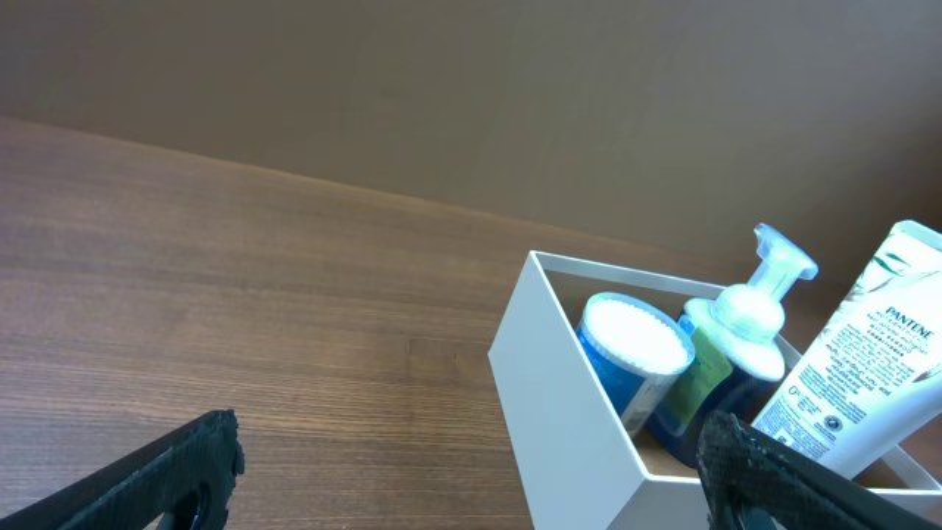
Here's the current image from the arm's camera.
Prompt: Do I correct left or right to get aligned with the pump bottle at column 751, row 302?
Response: From what I can see, right.

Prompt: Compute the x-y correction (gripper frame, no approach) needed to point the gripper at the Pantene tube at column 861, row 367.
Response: Move the gripper 203mm to the right and 82mm down.

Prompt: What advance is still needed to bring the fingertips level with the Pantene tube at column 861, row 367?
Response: 127mm ahead.

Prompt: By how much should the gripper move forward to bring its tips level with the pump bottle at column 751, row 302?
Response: Roughly 202mm ahead of the tips.

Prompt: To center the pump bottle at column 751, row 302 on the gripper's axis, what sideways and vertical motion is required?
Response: To center the pump bottle at column 751, row 302 on the tool axis, the gripper moves 186mm to the right and 88mm down.

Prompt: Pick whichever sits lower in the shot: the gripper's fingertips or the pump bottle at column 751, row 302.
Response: In the shot, the gripper's fingertips appear lower than the pump bottle at column 751, row 302.

